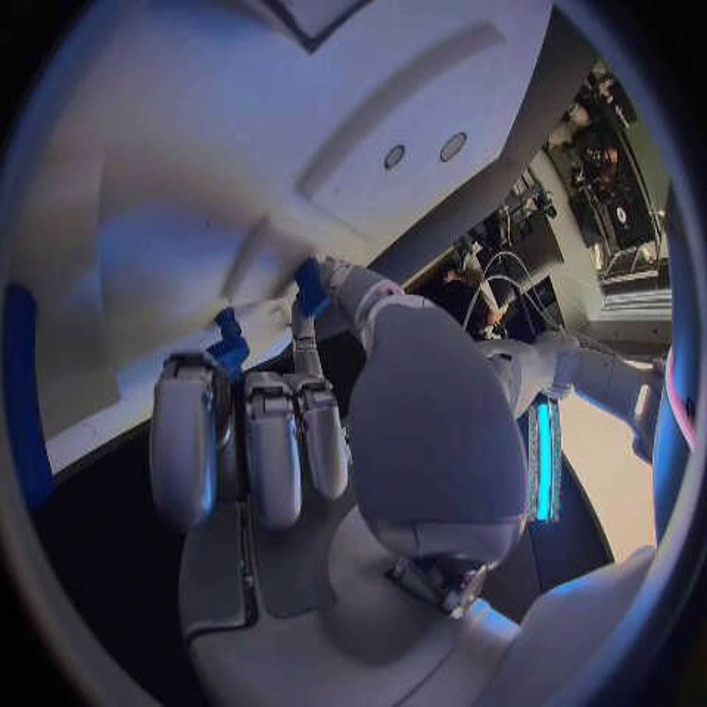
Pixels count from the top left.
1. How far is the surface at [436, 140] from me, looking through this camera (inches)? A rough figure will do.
3 inches
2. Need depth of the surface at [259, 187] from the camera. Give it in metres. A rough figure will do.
0.06 metres
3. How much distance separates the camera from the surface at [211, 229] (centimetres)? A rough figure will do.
6 centimetres
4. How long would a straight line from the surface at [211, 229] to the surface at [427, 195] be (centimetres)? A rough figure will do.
16 centimetres
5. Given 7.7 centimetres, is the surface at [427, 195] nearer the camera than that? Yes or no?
no
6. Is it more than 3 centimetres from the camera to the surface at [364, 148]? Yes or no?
yes
